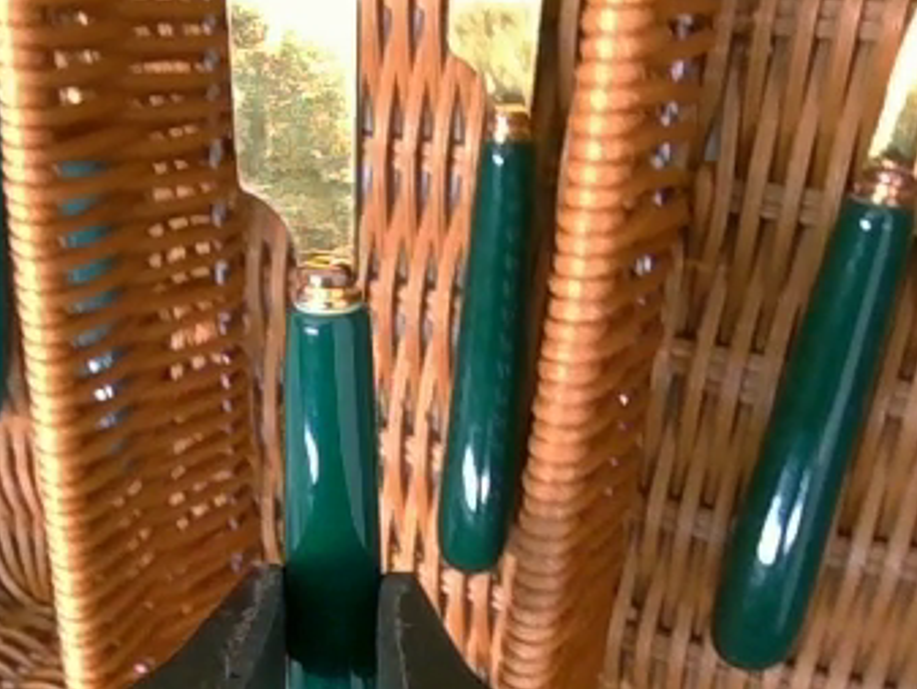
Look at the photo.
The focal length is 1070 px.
If a gradient fades the image to black at its top edge, which of the divider near (123, 221) or the green-handled utensil near (327, 439) would be dimmed more? Format: JSON
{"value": "the divider"}

With x set to the divider near (123, 221)'s center column, would img[:, x:] contain the green-handled utensil near (327, 439)'s center? Format: JSON
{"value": "yes"}

If this photo were printed on thin paper and viewed from the printed side, on which side would the divider near (123, 221) be: right or left? Format: JSON
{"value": "left"}

